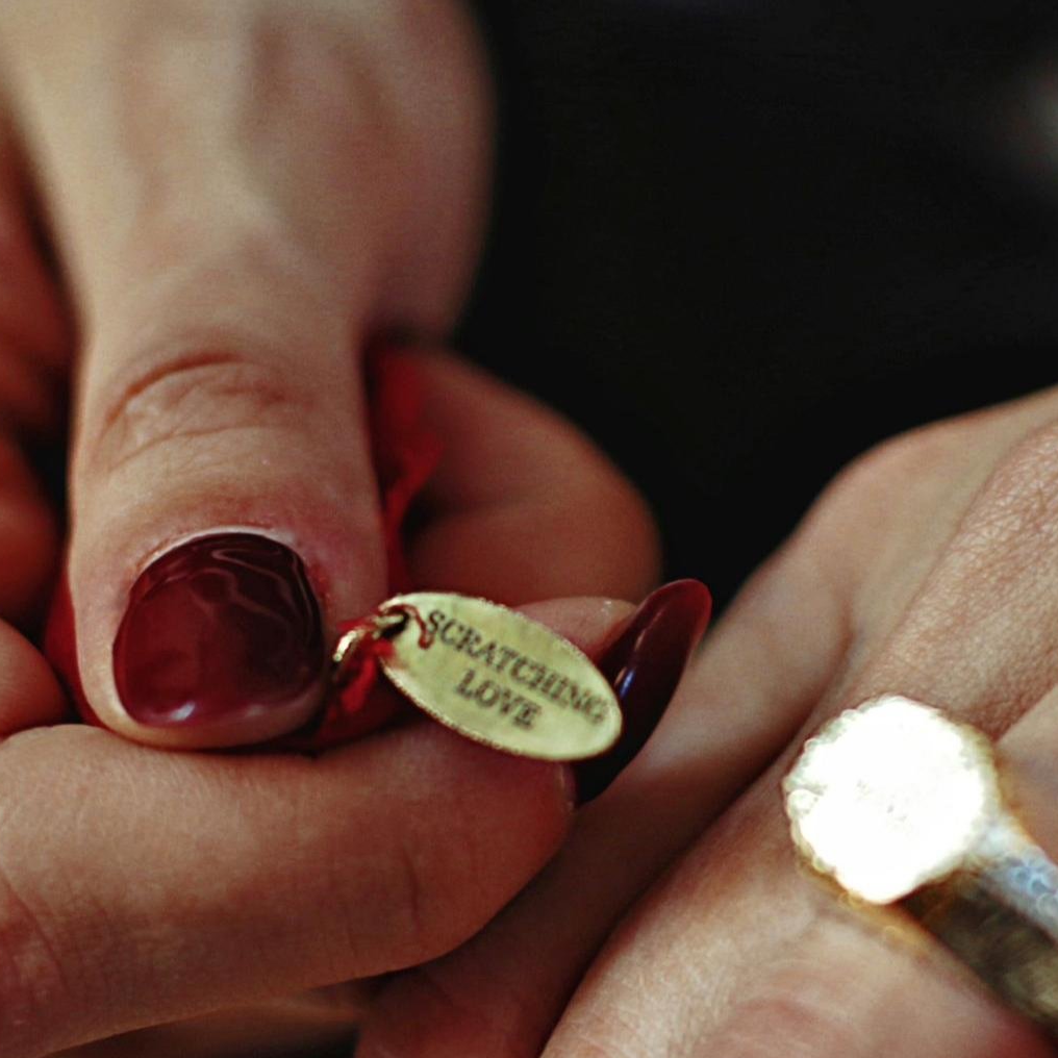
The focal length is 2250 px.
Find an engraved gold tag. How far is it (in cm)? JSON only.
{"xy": [493, 674], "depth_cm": 13.5}
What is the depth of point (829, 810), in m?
0.138
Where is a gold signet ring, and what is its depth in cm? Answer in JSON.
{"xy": [964, 858], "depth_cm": 13.1}
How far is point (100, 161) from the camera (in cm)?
18.5
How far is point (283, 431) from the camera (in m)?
0.153
